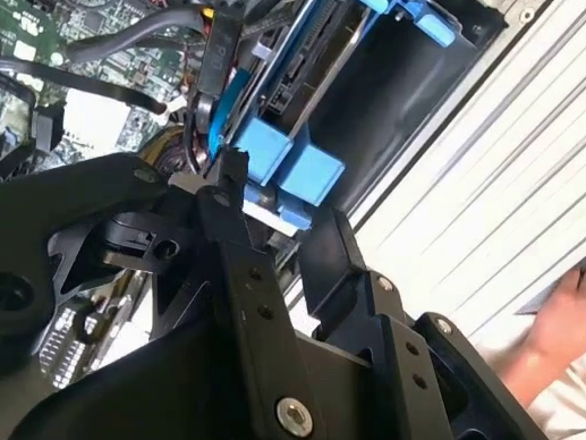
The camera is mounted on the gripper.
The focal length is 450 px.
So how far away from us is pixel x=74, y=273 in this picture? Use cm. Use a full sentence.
From the lens, pixel x=74, y=273 is about 9.0 cm away.
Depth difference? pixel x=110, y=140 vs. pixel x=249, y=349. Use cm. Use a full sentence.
The depth gap between pixel x=249, y=349 and the farther pixel x=110, y=140 is 26.7 cm.
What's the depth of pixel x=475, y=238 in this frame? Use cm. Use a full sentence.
The camera's distance to pixel x=475, y=238 comes out to 42.9 cm.
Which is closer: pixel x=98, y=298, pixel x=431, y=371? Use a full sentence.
Depth-wise, of pixel x=98, y=298 and pixel x=431, y=371, the nearer is pixel x=431, y=371.
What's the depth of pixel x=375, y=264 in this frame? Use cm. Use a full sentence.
From the viewpoint of this photo, pixel x=375, y=264 is 44.3 cm away.
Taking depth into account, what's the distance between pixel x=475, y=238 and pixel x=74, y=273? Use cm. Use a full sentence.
The distance of pixel x=475, y=238 from pixel x=74, y=273 is about 40.2 cm.
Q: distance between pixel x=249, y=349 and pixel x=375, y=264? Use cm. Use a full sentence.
The segment joining pixel x=249, y=349 and pixel x=375, y=264 has a length of 38.3 cm.
